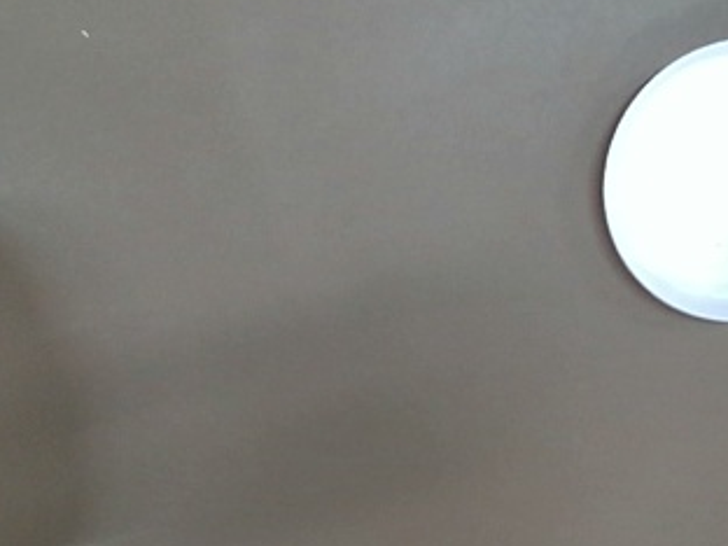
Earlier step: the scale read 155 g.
<question>What distance separates the spot at pixel x=465, y=486 from the camera?</question>
<answer>Around 25 in.</answer>
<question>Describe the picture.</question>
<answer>A plain grey-brown surface with soft shadows fills most of the view, with part of a round white dish at the right edge and a tiny pale speck near the top left.</answer>
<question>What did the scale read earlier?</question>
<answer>The scale read 155 g.</answer>
<question>What depth does the camera see the plate @ x=710, y=185 at?</question>
<answer>Around 23 in.</answer>
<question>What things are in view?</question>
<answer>A round white plate or shallow dish, partly out of frame, and a tiny pale speck on a grey-brown surface.</answer>
